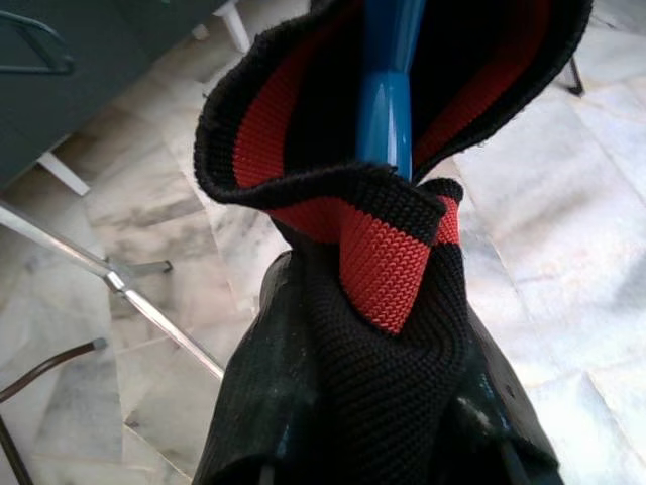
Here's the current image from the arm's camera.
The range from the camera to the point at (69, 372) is 941 mm.
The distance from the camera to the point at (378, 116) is 68 mm.
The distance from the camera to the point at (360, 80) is 71 mm.
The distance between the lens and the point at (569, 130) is 962 mm.
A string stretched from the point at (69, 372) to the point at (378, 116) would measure 1108 mm.
